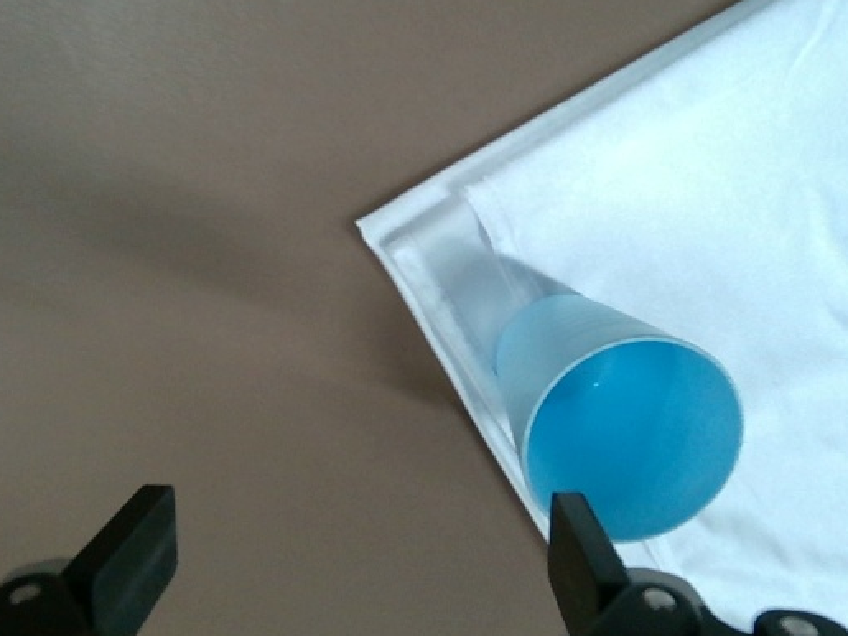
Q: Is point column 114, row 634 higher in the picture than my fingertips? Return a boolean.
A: False
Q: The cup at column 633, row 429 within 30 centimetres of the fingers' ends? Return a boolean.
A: True
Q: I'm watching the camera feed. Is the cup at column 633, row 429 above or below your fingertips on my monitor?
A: Above
